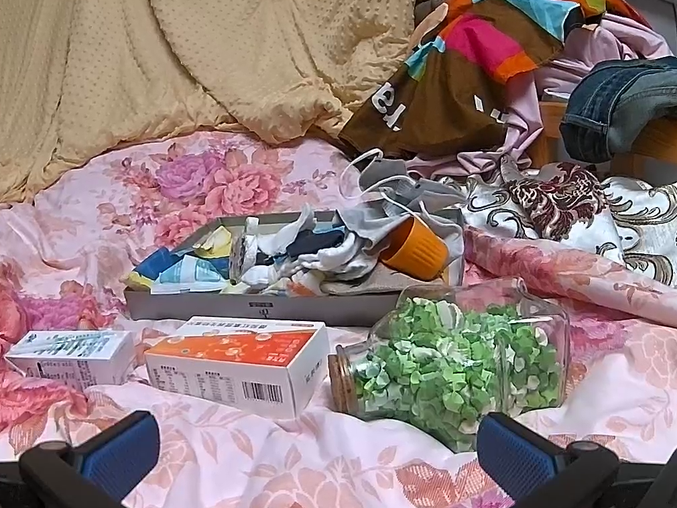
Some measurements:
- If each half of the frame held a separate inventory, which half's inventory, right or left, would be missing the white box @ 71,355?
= right
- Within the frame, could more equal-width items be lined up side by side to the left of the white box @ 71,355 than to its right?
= no
